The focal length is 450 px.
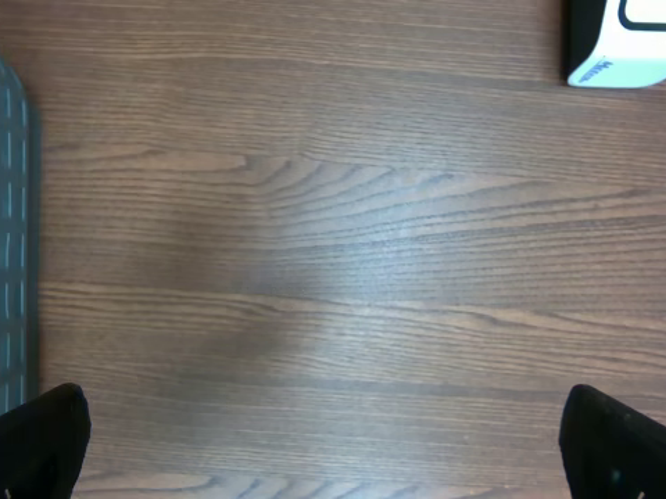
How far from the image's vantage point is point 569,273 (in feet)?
1.377

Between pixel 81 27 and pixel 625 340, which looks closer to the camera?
pixel 81 27

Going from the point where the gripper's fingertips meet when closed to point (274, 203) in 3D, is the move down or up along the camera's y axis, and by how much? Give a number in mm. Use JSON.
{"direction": "up", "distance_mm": 75}

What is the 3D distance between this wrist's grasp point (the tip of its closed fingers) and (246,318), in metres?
0.311

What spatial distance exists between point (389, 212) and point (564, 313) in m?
0.186

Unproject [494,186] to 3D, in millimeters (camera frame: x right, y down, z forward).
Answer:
(147, -58, 416)

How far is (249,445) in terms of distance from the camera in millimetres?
395

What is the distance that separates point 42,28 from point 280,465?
0.442 metres

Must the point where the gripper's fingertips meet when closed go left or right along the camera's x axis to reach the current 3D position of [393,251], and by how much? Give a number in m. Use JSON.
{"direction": "right", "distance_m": 0.058}

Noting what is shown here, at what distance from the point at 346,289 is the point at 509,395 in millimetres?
179

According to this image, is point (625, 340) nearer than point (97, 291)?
No

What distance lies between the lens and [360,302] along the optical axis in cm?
40.4

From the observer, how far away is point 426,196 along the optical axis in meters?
0.411

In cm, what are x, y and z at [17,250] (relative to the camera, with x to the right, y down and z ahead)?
(-24.1, 0.0, 33.3)

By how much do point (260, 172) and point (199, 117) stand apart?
2.88 inches

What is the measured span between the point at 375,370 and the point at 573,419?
326mm

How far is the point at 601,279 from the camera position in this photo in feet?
1.385

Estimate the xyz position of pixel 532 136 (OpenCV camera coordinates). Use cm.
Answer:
(18.2, -10.4, 41.9)

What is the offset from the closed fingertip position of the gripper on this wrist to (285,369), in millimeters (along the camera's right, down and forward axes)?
(-38, 72, 303)

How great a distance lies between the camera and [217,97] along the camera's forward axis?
0.398 m

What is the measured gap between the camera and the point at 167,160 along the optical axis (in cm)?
39.4

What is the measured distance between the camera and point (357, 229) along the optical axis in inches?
15.95

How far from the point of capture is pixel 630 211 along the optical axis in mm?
425

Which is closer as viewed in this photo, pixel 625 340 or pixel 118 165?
pixel 118 165

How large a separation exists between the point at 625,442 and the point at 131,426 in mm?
407
